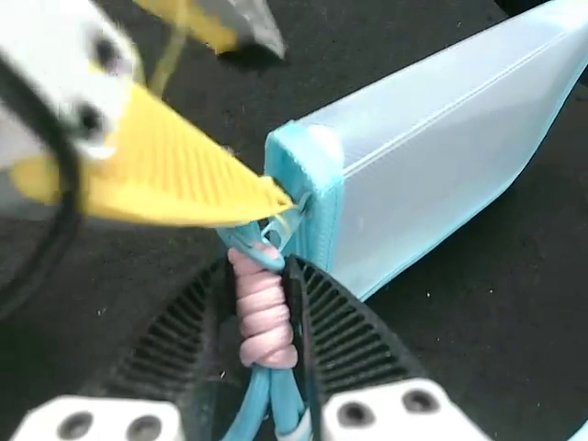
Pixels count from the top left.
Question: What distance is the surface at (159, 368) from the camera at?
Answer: It's roughly 8.3 centimetres from the lens.

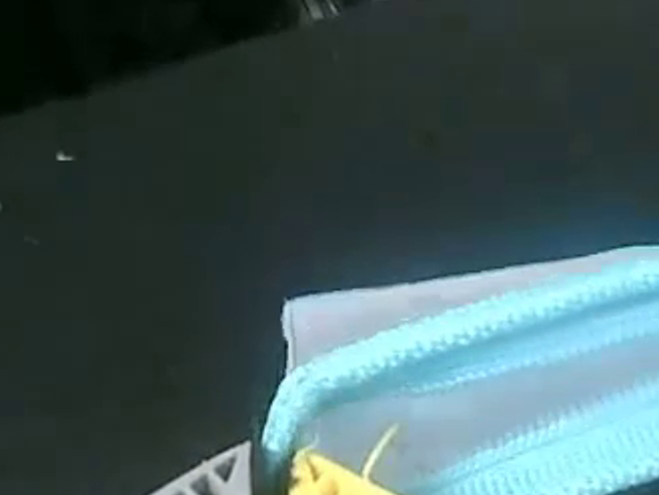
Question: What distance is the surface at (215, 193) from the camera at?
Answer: It's roughly 43.3 centimetres from the lens.

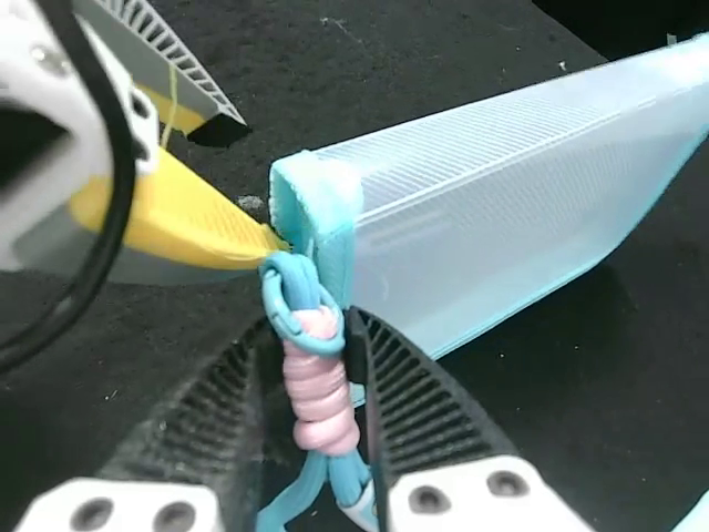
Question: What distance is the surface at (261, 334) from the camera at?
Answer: It's roughly 11.4 centimetres from the lens.

